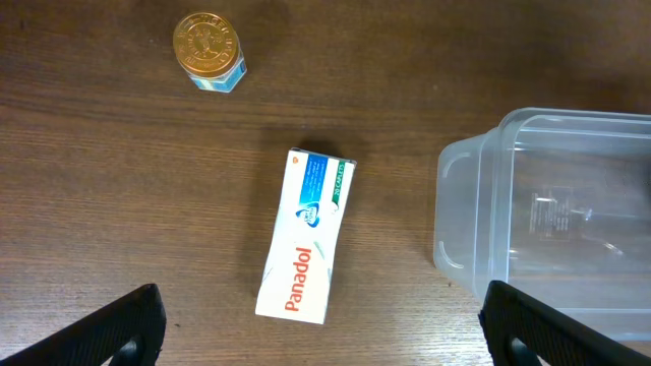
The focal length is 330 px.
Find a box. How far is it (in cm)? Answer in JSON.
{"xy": [295, 288], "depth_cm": 23.4}
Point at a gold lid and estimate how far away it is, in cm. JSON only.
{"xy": [206, 44], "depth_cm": 20.5}
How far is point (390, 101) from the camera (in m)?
0.28
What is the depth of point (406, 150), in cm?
27.8
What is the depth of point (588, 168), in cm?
30.2
